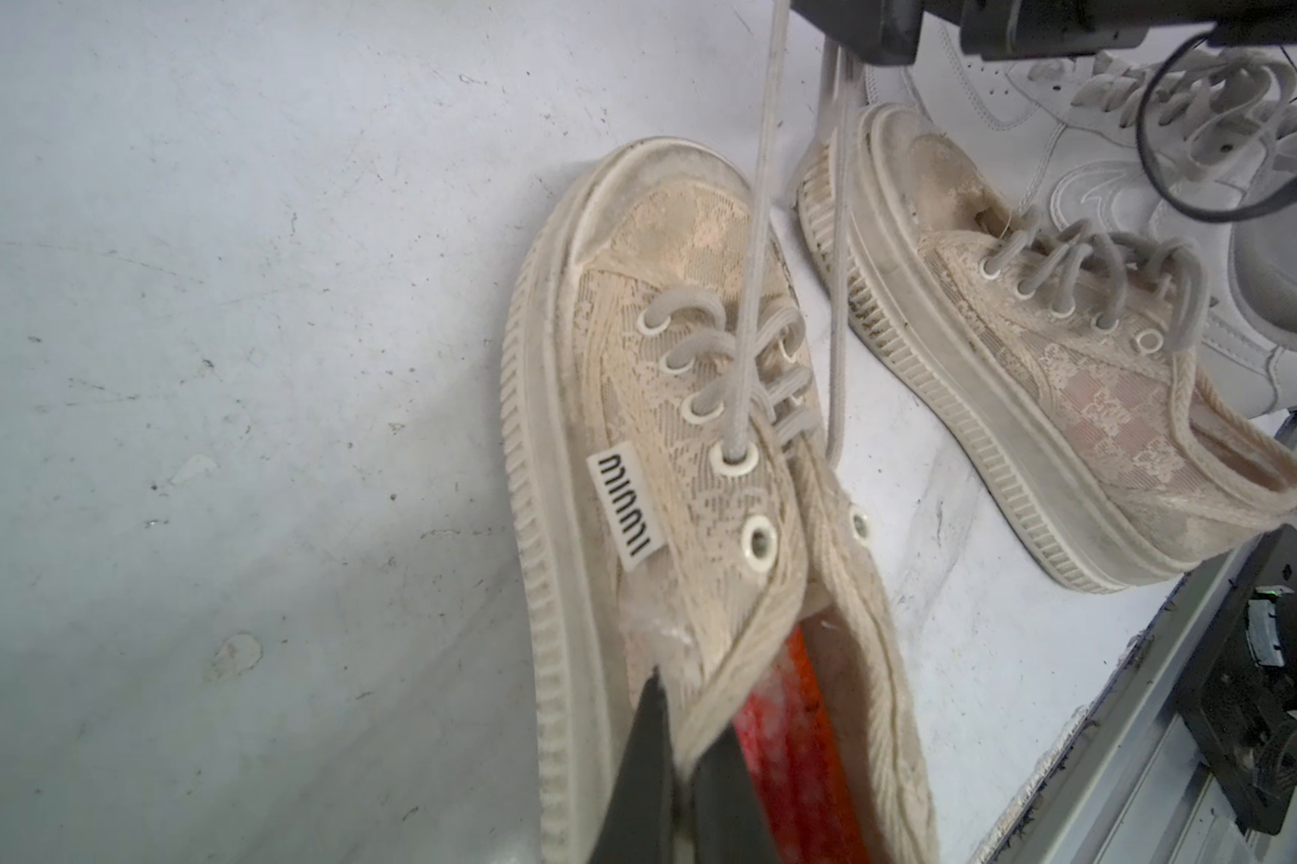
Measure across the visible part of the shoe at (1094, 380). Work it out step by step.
Physical size ≈ 22.2 cm
Opposite edges: (877, 105), (1227, 548)
Size in the image = sqrt((1227 - 877)^2 + (548 - 105)^2) = 565 px
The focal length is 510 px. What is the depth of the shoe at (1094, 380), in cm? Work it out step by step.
Distance = focal length * physical size / size in the image = 510 * 22.2 / 565 = 20.0 cm
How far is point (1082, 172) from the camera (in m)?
0.245
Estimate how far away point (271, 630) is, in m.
0.128
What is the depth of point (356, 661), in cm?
13.3
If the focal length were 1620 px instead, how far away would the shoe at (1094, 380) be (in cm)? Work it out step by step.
Distance = focal length * physical size / size in the image = 1620 * 22.2 / 565 = 63.7 cm
